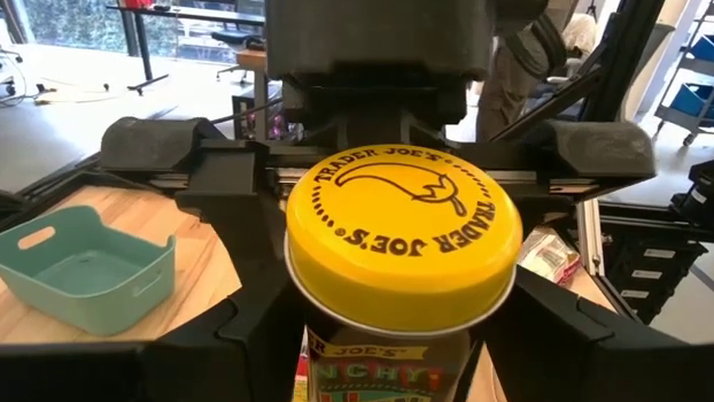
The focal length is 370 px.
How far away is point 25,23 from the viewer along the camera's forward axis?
13.767ft

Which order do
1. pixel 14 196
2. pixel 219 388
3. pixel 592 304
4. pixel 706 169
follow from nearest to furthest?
pixel 219 388, pixel 592 304, pixel 14 196, pixel 706 169

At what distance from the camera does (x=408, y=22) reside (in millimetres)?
79

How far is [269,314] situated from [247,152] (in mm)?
71

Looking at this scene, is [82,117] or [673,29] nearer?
[673,29]

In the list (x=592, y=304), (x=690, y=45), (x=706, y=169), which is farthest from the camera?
(x=690, y=45)

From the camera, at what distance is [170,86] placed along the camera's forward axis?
3927 millimetres

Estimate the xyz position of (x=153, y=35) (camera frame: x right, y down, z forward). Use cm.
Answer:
(-225.8, -183.9, 412.0)

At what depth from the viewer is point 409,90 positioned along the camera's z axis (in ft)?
0.388

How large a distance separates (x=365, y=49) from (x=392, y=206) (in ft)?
0.120

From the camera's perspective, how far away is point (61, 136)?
9.020ft

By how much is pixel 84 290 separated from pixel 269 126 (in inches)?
64.85

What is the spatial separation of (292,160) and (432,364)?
0.272 ft

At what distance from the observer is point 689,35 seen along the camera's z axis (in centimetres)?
334.5

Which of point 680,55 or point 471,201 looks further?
point 680,55

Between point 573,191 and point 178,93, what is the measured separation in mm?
4206

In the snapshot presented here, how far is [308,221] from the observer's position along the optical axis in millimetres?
70

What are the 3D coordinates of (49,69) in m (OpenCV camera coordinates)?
(-3.226, -1.382, 3.908)

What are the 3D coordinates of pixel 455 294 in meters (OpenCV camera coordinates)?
(0.016, 0.016, 0.062)

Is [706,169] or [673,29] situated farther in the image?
[673,29]

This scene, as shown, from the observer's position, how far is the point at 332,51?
8.5 cm

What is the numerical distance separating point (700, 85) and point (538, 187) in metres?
4.860

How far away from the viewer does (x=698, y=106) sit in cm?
355.0
